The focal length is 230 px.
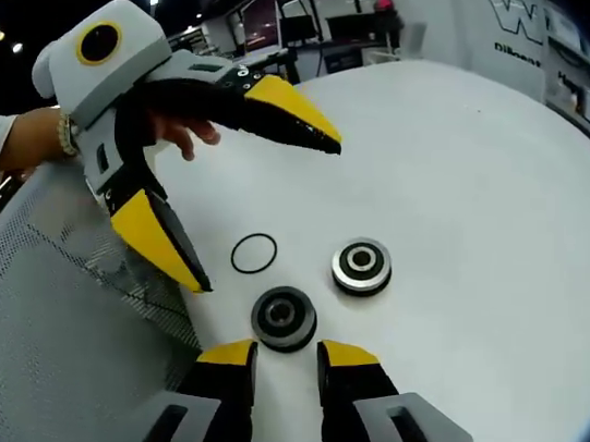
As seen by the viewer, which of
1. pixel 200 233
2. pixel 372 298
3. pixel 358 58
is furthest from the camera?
pixel 358 58

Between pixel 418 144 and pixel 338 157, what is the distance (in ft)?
0.375

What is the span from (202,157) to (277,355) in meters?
0.343

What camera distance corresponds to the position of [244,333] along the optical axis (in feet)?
0.490

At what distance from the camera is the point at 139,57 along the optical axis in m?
0.081

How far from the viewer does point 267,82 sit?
9.1 cm

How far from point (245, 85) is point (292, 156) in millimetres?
210

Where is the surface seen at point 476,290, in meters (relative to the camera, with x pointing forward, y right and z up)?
(0.129, 0.137, -0.051)

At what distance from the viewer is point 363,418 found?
4.0 cm

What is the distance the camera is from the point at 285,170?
0.277 metres

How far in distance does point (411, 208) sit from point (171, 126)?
218 millimetres

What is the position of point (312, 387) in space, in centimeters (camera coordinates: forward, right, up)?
(11.6, 1.2, -10.2)

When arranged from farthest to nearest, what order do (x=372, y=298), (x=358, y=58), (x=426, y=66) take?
(x=358, y=58) > (x=426, y=66) > (x=372, y=298)

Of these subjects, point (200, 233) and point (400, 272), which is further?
point (200, 233)

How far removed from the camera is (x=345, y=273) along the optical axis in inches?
5.79

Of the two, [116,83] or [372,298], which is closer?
[116,83]

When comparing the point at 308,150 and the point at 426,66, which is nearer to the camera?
the point at 308,150

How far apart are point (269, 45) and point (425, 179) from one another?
66.2 centimetres

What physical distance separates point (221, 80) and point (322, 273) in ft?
0.476

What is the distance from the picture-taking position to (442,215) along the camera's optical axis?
0.599ft

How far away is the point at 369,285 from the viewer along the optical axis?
137 millimetres

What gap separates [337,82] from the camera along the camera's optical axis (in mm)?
540

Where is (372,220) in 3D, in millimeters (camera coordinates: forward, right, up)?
(196, 68, 1)
